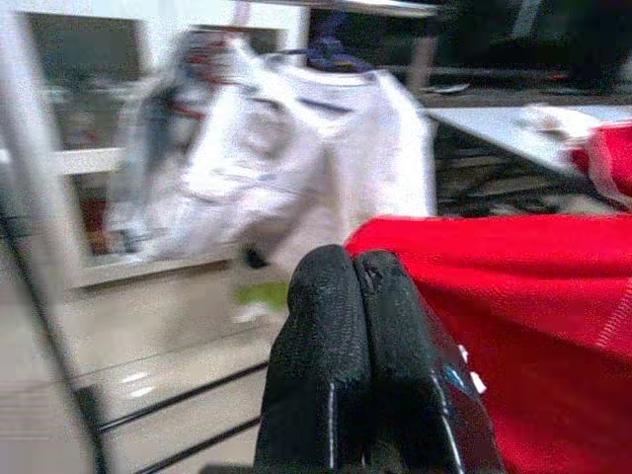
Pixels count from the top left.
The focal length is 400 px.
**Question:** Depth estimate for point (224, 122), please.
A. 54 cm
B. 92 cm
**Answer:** A

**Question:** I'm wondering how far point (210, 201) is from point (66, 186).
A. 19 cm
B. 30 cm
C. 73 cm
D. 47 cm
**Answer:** C

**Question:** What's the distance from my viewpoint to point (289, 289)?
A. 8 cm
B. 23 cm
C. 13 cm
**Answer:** A

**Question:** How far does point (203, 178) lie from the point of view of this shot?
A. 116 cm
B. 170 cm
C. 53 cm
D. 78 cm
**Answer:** C

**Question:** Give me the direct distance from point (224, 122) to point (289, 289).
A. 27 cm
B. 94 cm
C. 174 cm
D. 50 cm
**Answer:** D

